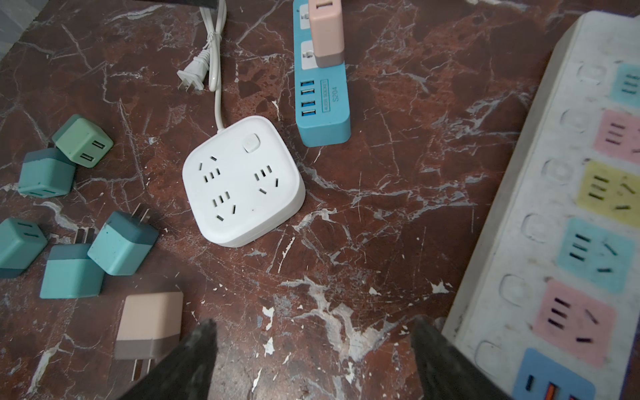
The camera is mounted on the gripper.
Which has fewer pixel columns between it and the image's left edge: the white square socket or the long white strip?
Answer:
The white square socket
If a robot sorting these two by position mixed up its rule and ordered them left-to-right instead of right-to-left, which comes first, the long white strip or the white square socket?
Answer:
The white square socket
